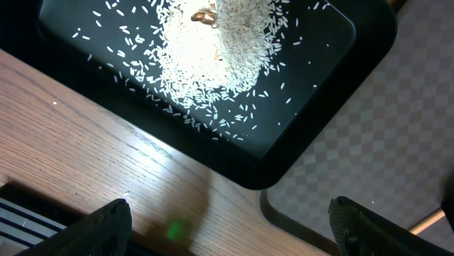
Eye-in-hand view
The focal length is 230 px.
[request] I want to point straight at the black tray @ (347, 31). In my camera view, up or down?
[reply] Should be up.
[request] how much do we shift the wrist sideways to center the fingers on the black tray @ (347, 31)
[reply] Probably 11 cm right.
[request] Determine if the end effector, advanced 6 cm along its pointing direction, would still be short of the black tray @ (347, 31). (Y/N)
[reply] Y
